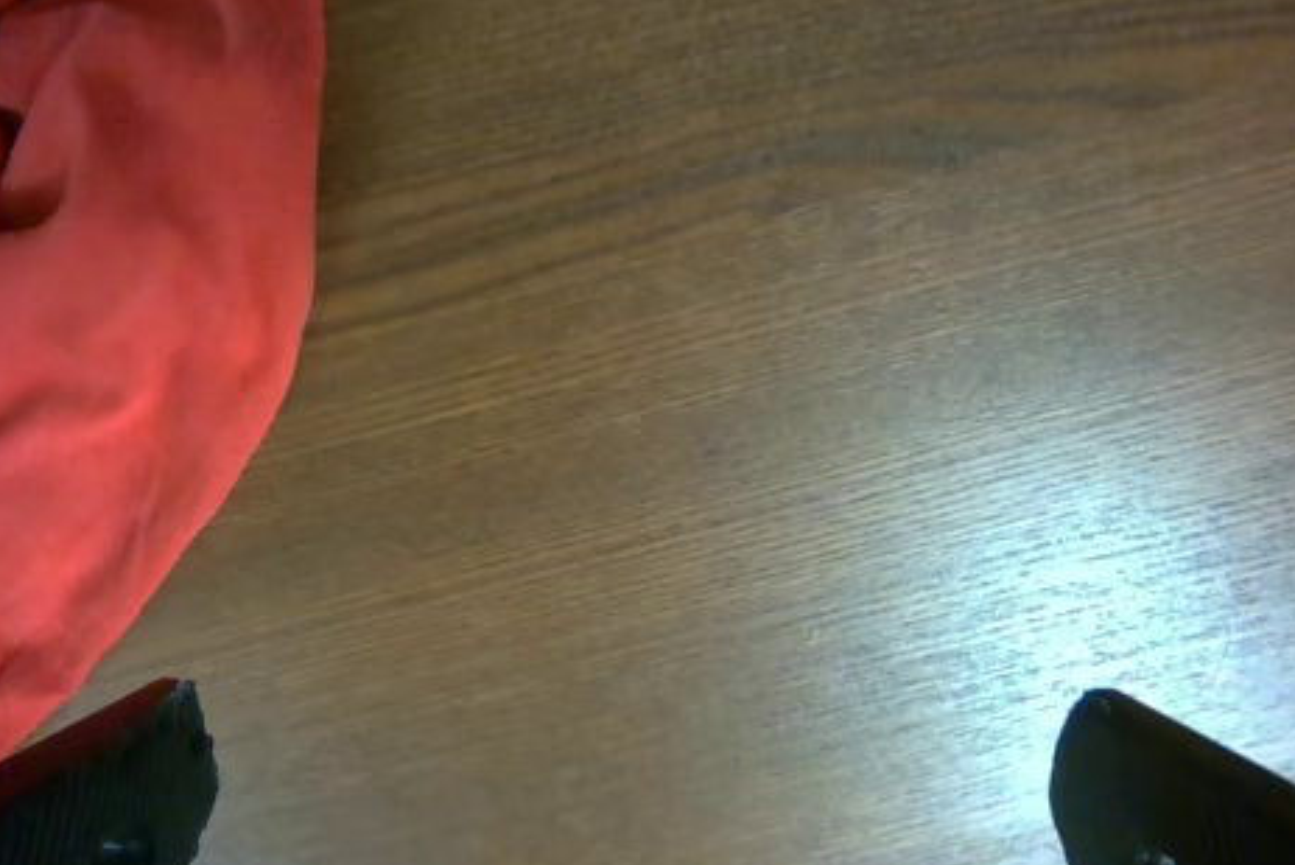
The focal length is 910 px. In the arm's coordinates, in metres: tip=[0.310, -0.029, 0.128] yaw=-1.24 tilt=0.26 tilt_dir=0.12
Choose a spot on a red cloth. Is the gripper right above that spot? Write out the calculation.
Red cloth: pixel (34, 62)
Going straight down, the gripper lands at: (604, 439)
Offset right in the picture ≈ -0.129 m
Offset up in the picture ≈ 0.089 m
Picture right, in the arm's axes = (cos(yaw), sin(yaw)) = (cos(-1.24), sin(-1.24)) = (0.325, -0.946)
Picture up, in the arm's axes = (-sin(yaw), cos(yaw)) = (0.946, 0.325)
Move = offset right × picture right + offset up × picture up = -0.129 × (0.325, -0.946) + 0.089 × (0.946, 0.325) = (0.042, 0.151) m
Goal = tip + move = (0.310, -0.029) + (0.042, 0.151) = (0.352, 0.122) m
Distance to move = √(0.042² + 0.151²) = 0.157 m
Lined up (within 0.02 m)? 0.157 ≥ 0.02, so no
